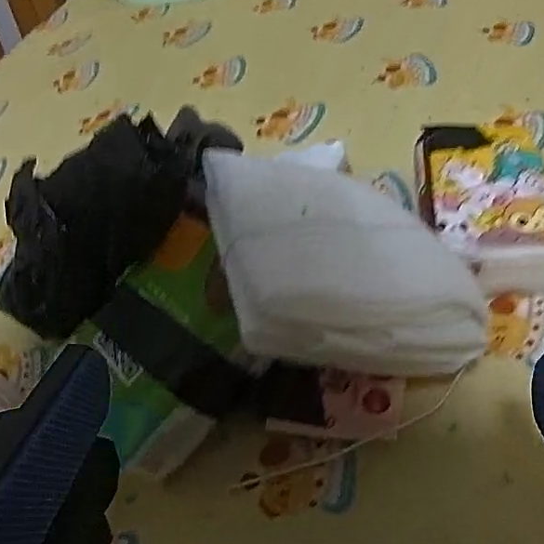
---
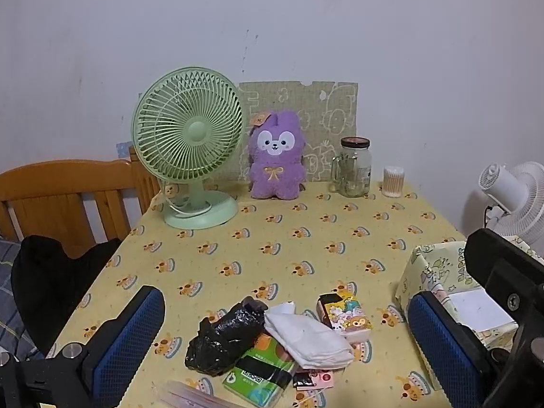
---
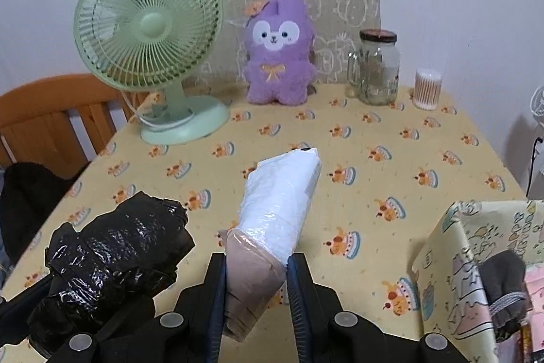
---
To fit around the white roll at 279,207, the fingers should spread 2.8 centimetres.
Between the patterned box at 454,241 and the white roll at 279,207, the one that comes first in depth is the white roll.
